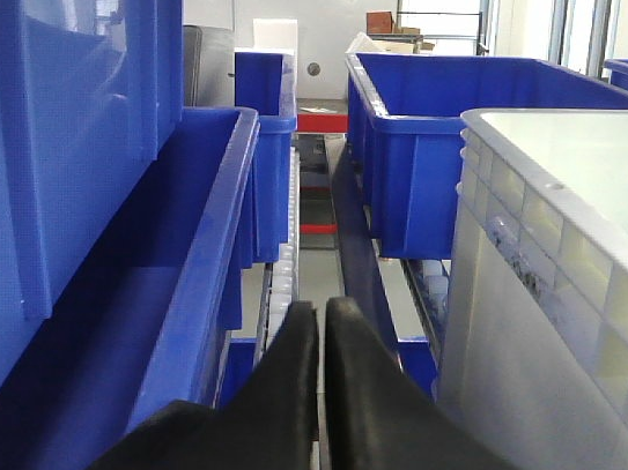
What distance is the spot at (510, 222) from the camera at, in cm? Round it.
28 cm.
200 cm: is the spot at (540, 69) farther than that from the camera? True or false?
False.
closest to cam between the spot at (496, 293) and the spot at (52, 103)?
The spot at (52, 103).
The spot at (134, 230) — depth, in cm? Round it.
57 cm.
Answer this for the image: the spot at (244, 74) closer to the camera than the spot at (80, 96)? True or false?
False.
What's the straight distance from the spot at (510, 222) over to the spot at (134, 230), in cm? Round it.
39 cm.
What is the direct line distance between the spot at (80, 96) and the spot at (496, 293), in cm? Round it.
24 cm.
